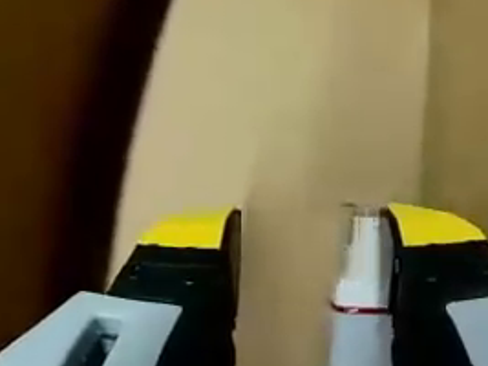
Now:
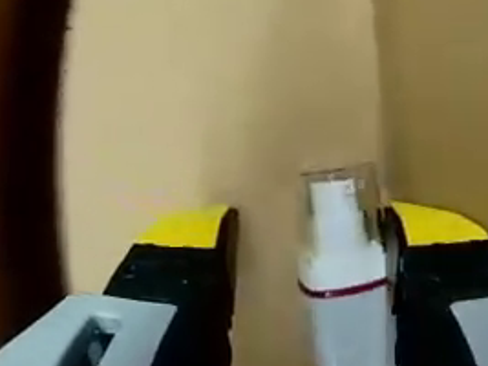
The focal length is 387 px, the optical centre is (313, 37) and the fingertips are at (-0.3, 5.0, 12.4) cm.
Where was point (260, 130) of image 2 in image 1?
[310, 162]
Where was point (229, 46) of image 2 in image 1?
[296, 85]
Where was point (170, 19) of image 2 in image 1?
[249, 54]
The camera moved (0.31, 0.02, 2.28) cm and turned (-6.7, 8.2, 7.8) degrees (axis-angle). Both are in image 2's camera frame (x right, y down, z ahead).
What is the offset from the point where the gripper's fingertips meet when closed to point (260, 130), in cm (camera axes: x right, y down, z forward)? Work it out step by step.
In image 1: (310, 162)
Lens distortion: too large to triangulate
Estimated depth ≈ 13.6 cm
Right of the camera = (x - centre x) × depth / focal length = (260 - 313) × 13.6 / 387 = -1.9 cm
Down from the camera = (y - centre y) × depth / focal length = (130 - 37) × 13.6 / 387 = 3.3 cm
Offset = (right, down, depth) - fingertips = (-1.9, 3.3, 13.6) - (-0.3, 5.0, 12.4) = (-1.6, -1.7, 1.2) cm
Between the fingers? maybe
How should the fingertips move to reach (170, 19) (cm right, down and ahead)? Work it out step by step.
In image 1: (249, 54)
Lens distortion: too large to triangulate
Estimated depth ≈ 14.0 cm
Right of the camera ≈ -5.4 cm
Down from the camera ≈ -0.7 cm
Offset = (right, down, depth) - fingertips = (-5.4, -0.7, 14.0) - (-0.3, 5.0, 12.4) = (-5.1, -5.7, 1.6) cm
Between the fingers? no
